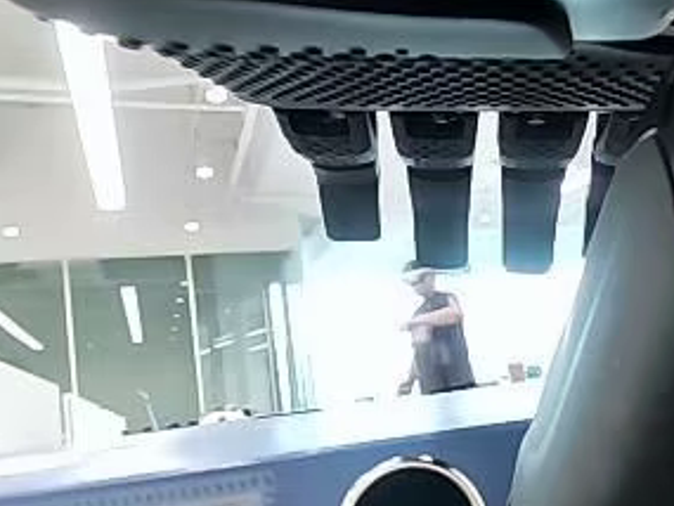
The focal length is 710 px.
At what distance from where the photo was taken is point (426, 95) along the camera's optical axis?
3.83 inches

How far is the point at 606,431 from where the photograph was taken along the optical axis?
0.072 m

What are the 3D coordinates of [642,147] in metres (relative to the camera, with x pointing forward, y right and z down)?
(0.067, 0.030, -0.011)

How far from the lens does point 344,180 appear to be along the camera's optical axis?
157 millimetres

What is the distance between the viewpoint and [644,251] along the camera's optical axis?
0.215 ft

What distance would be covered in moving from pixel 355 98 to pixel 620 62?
0.123 feet

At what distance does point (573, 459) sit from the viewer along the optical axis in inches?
3.03

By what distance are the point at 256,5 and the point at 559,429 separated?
55 millimetres

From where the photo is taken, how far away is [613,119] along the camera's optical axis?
0.392ft

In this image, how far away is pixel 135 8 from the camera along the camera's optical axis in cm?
7.0

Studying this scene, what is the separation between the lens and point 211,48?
80 millimetres

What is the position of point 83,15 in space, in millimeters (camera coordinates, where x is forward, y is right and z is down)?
(71, -22, -22)

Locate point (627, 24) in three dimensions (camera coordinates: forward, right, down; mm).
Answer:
(63, 27, -22)

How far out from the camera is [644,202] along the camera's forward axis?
66 mm
